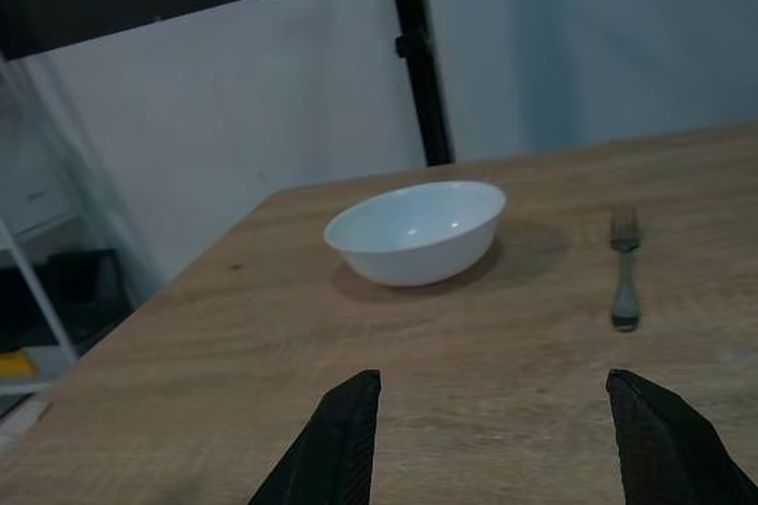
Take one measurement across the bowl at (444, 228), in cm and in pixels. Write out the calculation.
Actual size ≈ 12.3 cm
Opposite edges: (341, 256), (501, 213)
Apparent size = √((501 − 341)² + (256 − 213)²) = 166 px
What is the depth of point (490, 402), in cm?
29.1
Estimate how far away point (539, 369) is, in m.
0.309
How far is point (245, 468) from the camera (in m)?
0.279
